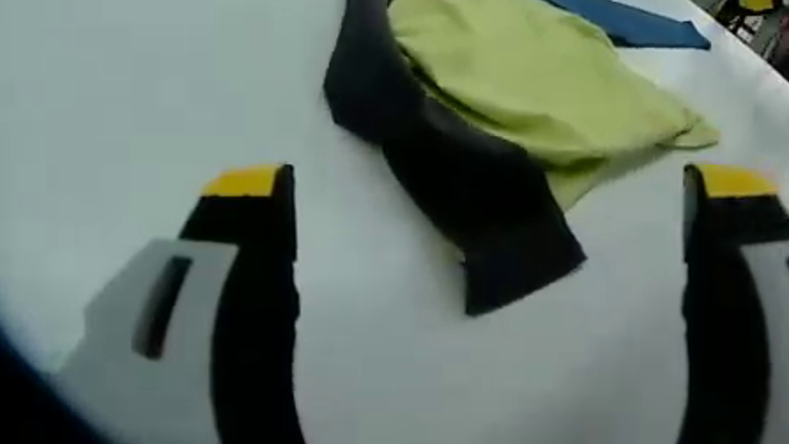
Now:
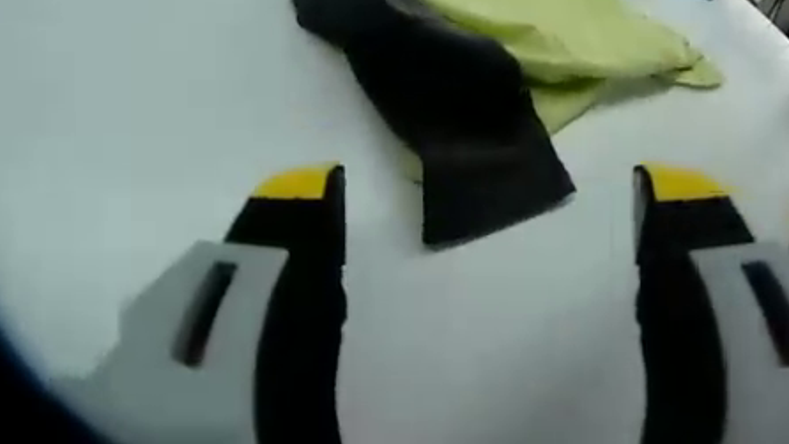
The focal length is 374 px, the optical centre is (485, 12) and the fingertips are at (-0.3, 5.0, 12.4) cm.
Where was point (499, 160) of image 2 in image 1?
[521, 236]
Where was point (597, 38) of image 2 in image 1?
[602, 116]
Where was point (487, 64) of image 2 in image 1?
[508, 166]
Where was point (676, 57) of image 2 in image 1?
[675, 126]
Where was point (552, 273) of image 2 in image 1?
[569, 327]
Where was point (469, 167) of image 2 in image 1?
[499, 249]
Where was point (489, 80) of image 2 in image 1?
[513, 180]
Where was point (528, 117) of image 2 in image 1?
[544, 197]
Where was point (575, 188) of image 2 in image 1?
[586, 256]
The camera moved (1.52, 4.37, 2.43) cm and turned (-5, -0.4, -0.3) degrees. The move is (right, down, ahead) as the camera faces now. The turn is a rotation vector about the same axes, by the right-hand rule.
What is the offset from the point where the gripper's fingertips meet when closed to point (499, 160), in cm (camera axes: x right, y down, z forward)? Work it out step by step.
In image 1: (521, 236)
Lens distortion: too large to triangulate
Estimated depth ≈ 17.0 cm
Right of the camera ≈ 0.7 cm
Down from the camera ≈ 7.1 cm
From the fingertips = (right, down, depth) - fingertips = (0.7, 7.1, 17.0) - (-0.3, 5.0, 12.4) = (1.0, 2.1, 4.6) cm
Between the fingers? no
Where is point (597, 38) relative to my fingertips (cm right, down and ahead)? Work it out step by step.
In image 1: (602, 116)
Lens distortion: too large to triangulate
Estimated depth ≈ 27.7 cm
Right of the camera ≈ 8.6 cm
Down from the camera ≈ 1.9 cm
From the fingertips = (right, down, depth) - fingertips = (8.6, 1.9, 27.7) - (-0.3, 5.0, 12.4) = (8.9, -3.1, 15.3) cm
Between the fingers? no
